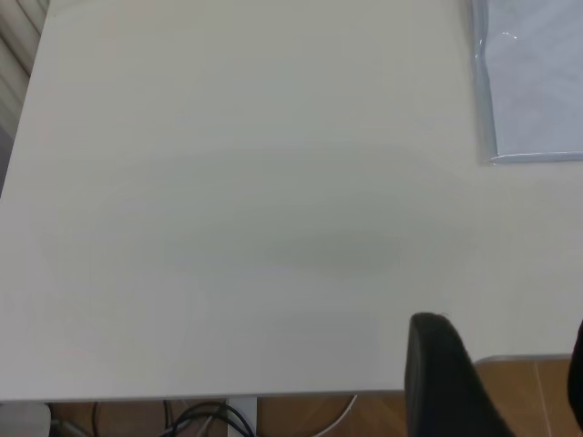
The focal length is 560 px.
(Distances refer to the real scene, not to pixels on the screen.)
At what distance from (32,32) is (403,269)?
1.696ft

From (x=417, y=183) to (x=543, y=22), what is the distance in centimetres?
23.6

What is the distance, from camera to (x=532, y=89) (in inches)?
21.86

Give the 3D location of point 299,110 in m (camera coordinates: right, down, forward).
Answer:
(0.002, -0.116, 0.566)

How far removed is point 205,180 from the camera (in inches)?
21.21

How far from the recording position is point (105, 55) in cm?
61.4

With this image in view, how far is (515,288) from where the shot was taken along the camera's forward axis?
0.47m

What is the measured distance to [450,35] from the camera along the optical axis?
591 mm

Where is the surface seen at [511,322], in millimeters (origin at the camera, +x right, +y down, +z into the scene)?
(176, 80, 462)

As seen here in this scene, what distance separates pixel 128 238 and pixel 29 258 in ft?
0.30

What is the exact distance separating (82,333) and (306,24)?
0.39 metres

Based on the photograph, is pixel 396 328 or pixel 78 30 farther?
pixel 78 30

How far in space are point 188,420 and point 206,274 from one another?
995 millimetres

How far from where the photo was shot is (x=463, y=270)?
483mm

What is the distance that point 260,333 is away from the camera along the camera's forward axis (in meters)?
0.47

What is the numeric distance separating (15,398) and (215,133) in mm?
295

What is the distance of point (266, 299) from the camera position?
19.00 inches

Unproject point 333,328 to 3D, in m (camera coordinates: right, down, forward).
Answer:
(0.030, 0.087, 0.468)

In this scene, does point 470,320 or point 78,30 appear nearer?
point 470,320

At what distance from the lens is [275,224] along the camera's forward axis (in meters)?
0.51
